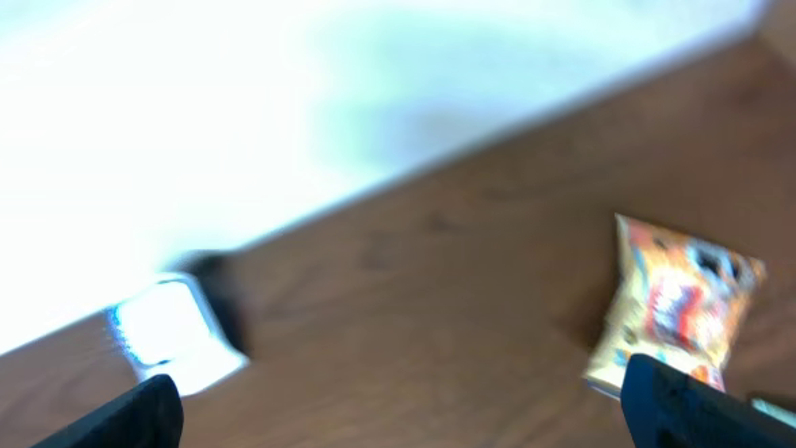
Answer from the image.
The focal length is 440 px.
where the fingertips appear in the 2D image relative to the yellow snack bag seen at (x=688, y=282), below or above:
Below.
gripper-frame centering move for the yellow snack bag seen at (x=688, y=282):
11.4 inches right, then 5.5 inches down.
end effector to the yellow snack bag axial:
11.8 inches.
